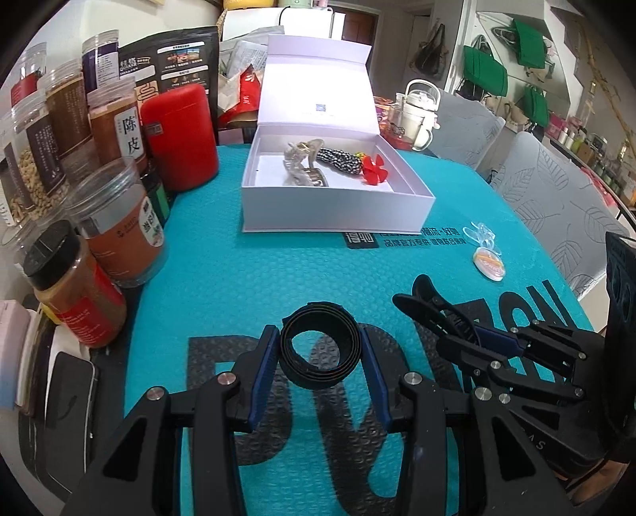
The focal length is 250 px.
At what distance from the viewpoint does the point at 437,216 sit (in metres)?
0.332

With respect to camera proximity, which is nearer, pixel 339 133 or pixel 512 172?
pixel 339 133

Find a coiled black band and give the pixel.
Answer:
(321,344)

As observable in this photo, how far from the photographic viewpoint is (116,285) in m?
0.173

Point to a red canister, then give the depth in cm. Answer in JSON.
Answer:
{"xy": [180, 134], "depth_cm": 25.0}

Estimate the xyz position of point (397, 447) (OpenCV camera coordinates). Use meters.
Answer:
(0.059, 0.130, 0.136)

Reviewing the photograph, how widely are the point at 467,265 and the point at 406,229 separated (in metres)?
0.094

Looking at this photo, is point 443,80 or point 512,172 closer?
point 512,172

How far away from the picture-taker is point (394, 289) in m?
0.232

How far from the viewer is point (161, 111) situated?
0.214 metres

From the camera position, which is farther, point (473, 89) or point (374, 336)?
point (473, 89)

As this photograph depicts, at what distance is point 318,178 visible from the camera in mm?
322

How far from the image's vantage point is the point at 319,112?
374 mm

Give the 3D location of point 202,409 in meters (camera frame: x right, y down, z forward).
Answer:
(-0.035, 0.043, 0.060)

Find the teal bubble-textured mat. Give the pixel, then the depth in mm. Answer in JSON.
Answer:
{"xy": [247, 278], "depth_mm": 223}

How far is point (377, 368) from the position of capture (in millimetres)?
85

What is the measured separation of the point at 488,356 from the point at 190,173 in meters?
0.390

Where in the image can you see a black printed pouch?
[174,66]

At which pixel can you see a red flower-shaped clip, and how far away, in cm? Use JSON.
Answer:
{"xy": [373, 169], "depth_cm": 35.1}

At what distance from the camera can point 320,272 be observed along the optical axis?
23.7cm

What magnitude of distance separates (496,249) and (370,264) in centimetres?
22.6

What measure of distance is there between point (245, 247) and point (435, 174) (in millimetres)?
406
